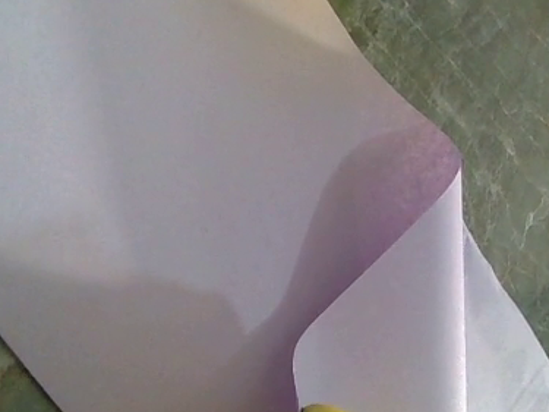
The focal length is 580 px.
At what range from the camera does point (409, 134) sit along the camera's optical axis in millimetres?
141

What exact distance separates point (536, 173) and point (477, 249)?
0.04 metres

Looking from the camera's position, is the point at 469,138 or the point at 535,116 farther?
the point at 535,116

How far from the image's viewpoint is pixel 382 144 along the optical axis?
135 mm

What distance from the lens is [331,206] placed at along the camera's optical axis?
12.1 centimetres

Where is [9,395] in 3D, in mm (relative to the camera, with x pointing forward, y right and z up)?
(79, -36, -26)

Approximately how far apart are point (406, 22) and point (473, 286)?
2.80 inches

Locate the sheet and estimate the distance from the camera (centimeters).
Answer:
(106, 167), 9.5 centimeters

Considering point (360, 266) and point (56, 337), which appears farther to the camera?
point (360, 266)

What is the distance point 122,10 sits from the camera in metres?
0.10

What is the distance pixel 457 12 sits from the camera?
0.17 meters

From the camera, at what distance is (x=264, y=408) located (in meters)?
0.10

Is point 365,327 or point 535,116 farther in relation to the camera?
point 535,116

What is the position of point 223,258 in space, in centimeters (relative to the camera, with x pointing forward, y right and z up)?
(10.3, -0.9, -0.9)

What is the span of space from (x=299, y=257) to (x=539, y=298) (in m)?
0.09

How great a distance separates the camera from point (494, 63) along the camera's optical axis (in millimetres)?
174

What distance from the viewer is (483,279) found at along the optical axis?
0.476 ft

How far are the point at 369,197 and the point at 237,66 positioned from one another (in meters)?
0.04
